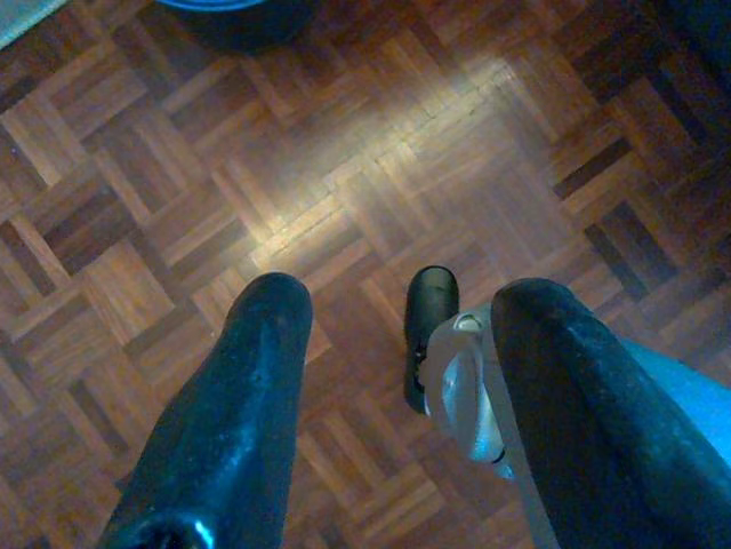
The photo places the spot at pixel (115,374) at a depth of 66.5 cm.
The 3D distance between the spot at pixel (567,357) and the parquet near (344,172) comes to 60.8 cm.
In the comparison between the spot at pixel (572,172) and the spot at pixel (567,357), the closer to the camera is the spot at pixel (567,357).
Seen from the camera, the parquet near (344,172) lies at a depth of 65.4 cm.
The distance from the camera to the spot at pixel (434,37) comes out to 65.0 cm.
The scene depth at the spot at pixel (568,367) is 6.9 cm.
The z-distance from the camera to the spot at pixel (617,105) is 63.9 cm.
